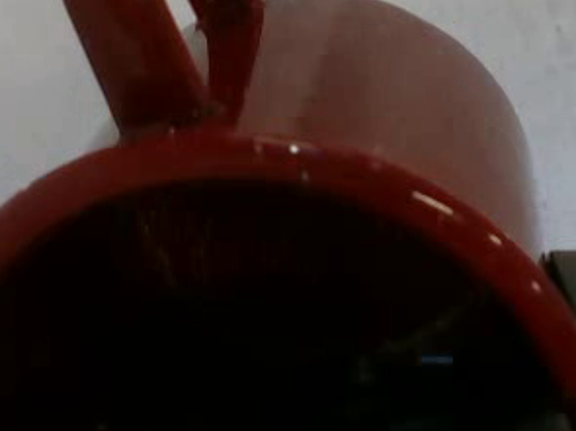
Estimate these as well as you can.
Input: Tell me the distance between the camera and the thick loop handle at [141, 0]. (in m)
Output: 0.142 meters
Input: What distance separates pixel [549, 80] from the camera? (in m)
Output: 0.310 meters
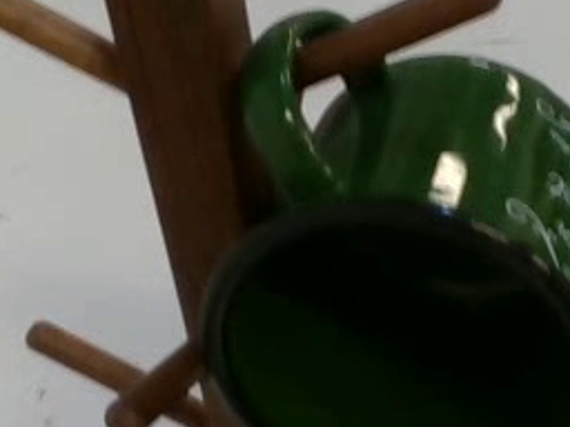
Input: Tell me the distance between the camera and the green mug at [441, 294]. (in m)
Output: 0.358 meters
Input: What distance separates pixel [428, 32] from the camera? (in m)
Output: 0.268 meters
